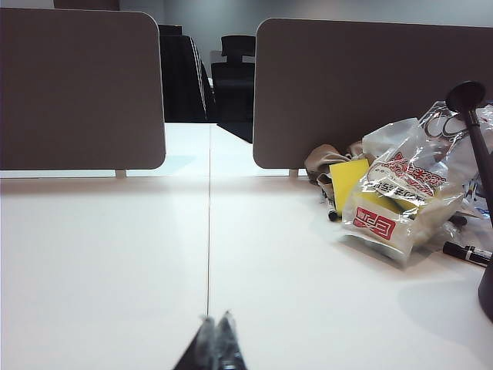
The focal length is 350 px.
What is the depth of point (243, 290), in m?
0.42
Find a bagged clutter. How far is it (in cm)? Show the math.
Pixel: (410, 192)
Edge pixels: (380, 156), (452, 213)
Size in pixels = √((452 − 380)² + (213 − 156)²) = 92 px
Physical size ≈ 13.9 cm
Depth = focal length × physical size / size in pixels = 350 × 13.9 / 92 = 52.9 cm
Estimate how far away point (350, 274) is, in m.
0.46
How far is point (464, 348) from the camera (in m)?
0.34
